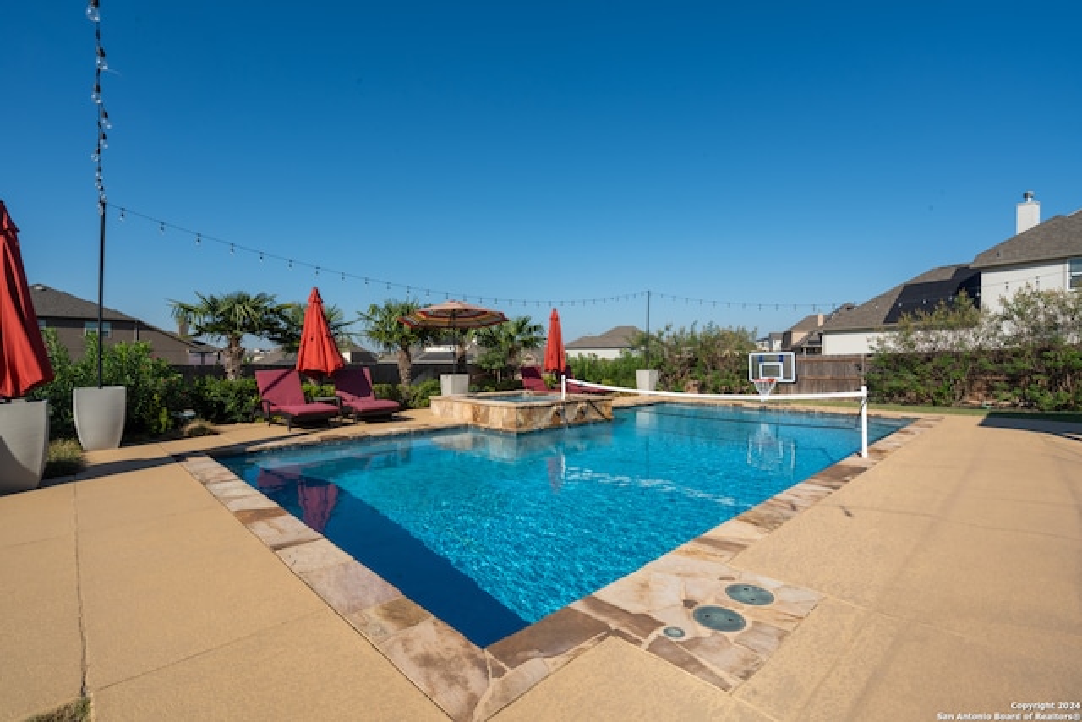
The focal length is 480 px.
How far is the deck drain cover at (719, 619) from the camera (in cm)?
231.0
